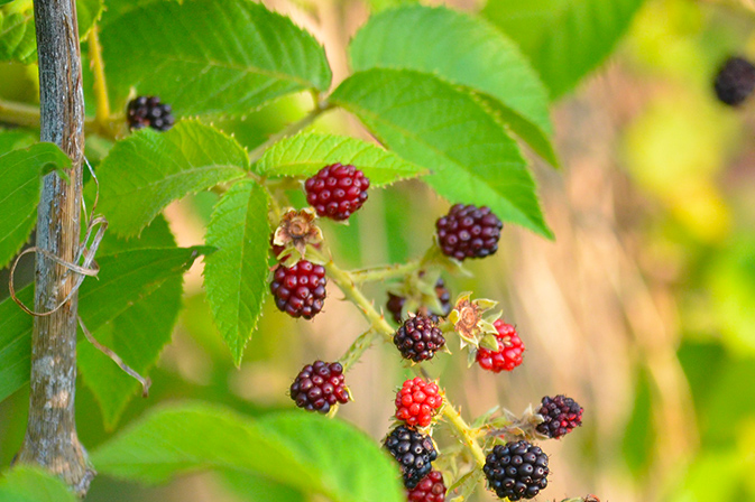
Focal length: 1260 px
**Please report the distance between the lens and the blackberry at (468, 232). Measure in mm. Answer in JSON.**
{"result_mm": 301}

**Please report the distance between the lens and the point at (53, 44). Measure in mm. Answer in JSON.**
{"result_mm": 256}

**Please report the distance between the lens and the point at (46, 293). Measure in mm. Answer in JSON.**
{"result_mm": 270}

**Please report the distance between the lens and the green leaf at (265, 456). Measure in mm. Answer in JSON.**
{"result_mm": 225}

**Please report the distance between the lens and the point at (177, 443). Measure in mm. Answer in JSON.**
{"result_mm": 233}

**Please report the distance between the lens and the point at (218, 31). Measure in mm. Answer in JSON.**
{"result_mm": 321}

